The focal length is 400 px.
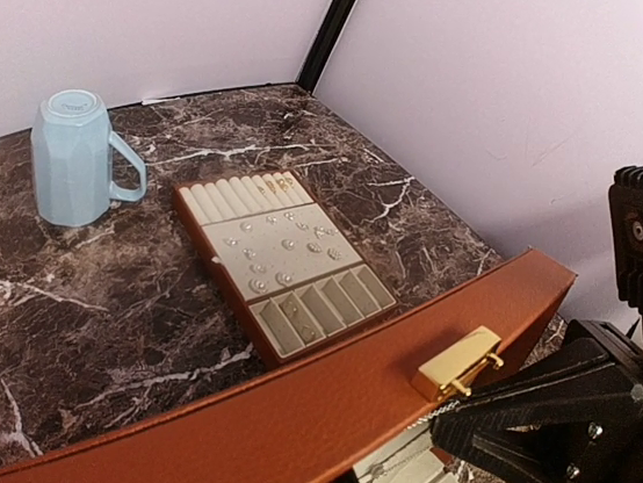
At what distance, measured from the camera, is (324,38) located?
723mm

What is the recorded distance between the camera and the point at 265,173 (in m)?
0.462

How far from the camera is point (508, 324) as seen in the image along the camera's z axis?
0.423 feet

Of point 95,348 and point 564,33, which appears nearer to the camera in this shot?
point 95,348

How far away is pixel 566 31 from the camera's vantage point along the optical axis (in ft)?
1.540

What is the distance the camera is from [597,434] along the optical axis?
4.39 inches

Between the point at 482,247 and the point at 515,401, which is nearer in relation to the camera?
the point at 515,401

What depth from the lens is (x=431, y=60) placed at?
24.95 inches

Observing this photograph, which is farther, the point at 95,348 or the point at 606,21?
the point at 606,21

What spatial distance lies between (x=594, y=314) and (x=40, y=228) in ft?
2.628

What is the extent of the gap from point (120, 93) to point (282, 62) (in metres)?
0.330

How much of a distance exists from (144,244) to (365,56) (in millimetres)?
567

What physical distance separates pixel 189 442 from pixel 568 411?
5.00 inches

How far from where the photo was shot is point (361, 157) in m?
0.626

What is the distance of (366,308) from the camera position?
38.1cm

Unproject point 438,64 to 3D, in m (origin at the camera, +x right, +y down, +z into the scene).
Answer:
(0.203, -0.308, 0.628)

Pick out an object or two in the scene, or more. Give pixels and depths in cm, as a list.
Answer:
- flat cream slotted tray [283,261]: 37.6 cm
- gold clasp [460,363]: 9.6 cm

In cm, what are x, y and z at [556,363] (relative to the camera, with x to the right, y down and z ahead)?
(9.7, 4.9, 13.8)
